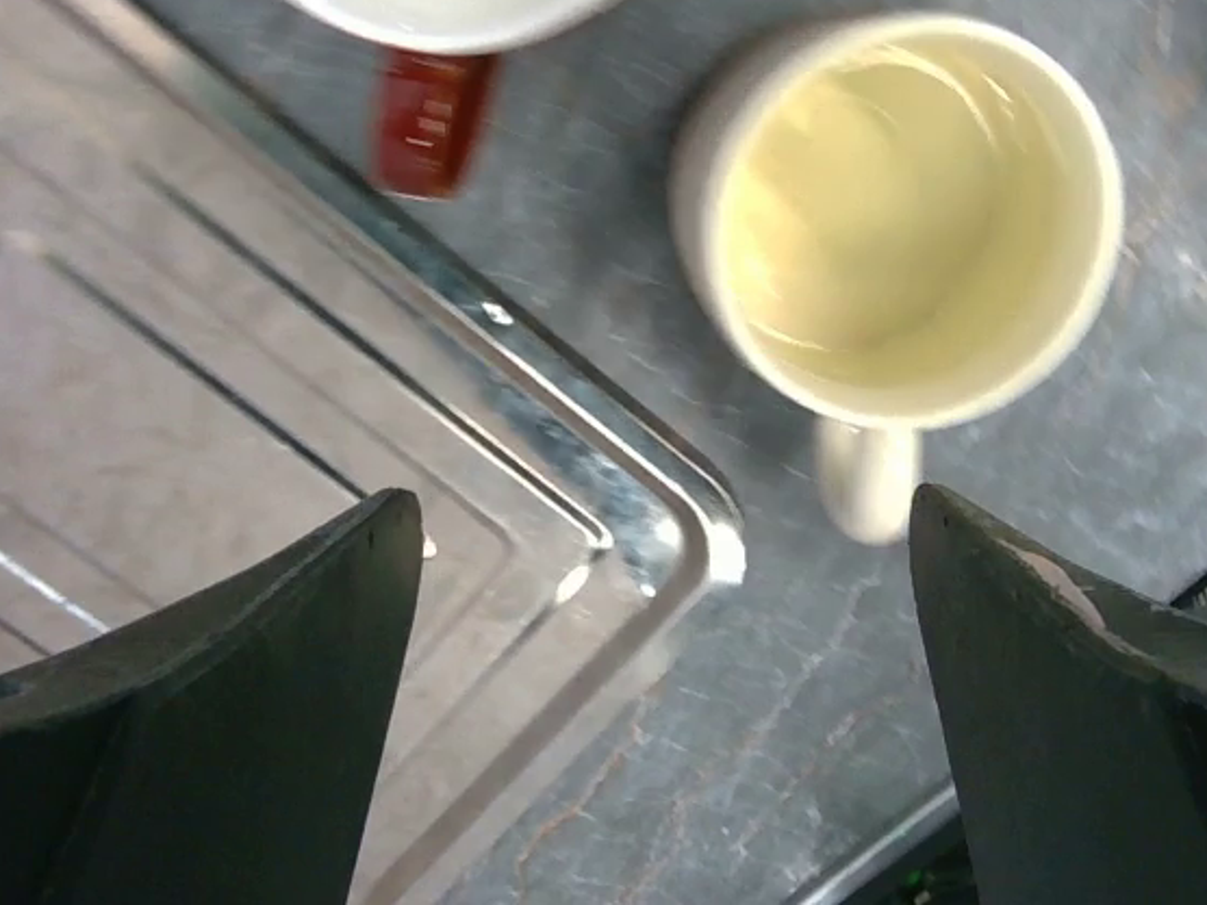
Operator: Measure how far the square metal tray at (64, 363) and the cream-yellow cup at (910, 211) are from each other. Answer in cm. Leave out the unit.
Robot: 28.4
Operator: Depth reading at the cream-yellow cup at (910, 211)? Answer in cm. Leave out the unit.
Robot: 28.8
Operator: Could you tell me the width of the cream-yellow cup at (910, 211)? Answer in cm. Leave out the unit.
Robot: 9.2
